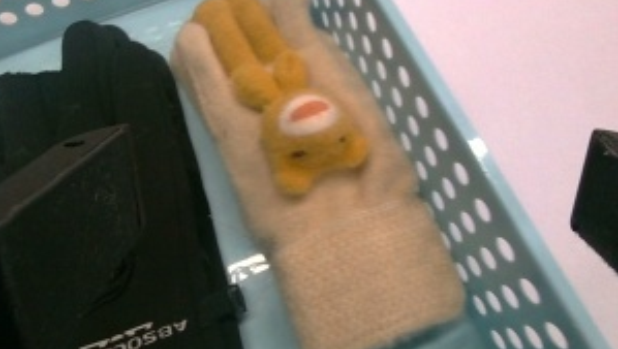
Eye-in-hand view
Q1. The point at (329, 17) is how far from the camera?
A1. ~23.2 cm

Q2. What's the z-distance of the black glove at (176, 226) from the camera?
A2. ~19.8 cm

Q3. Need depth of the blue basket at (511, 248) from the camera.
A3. ~14.6 cm

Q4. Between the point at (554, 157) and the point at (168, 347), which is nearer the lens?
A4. the point at (168, 347)

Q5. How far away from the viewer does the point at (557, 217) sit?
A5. ~22.4 cm

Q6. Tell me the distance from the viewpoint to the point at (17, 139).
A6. ~20.4 cm

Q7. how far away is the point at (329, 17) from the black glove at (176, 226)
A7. ~12.9 cm

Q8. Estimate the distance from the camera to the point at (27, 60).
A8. ~26.1 cm

